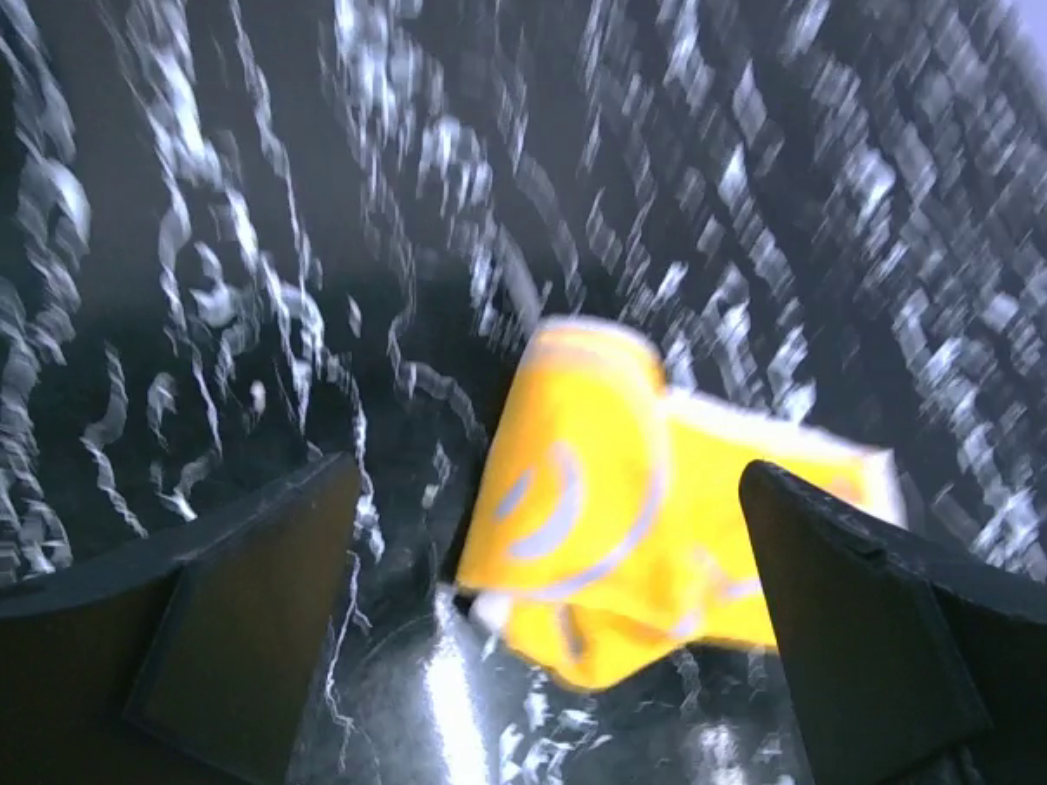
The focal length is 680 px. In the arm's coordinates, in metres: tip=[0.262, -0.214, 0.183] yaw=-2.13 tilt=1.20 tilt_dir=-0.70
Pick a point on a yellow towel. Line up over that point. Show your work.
Yellow towel: pixel (607, 555)
Spot straight below the gripper: (414, 542)
Offset right in the image ~ 0.074 m
Offset up in the image ~ -0.005 m
Image right, in the arm's axes = (cos(yaw), sin(yaw)) = (cos(-2.13), sin(-2.13)) = (-0.531, -0.848)
Image up, in the arm's axes = (-sin(yaw), cos(yaw)) = (0.848, -0.531)
Move = offset right * image right + offset up * image up = 0.074 * (-0.531, -0.848) + (-0.005) * (0.848, -0.531) = (-0.044, -0.060) m
Target = tip + move = (0.262, -0.214) + (-0.044, -0.060) = (0.218, -0.274) m
Length of the move = sqrt((-0.044)**2 + (-0.060)**2) = 0.074 m
Lined up to begin with (within 0.02 m)? 0.074 >= 0.02, so no
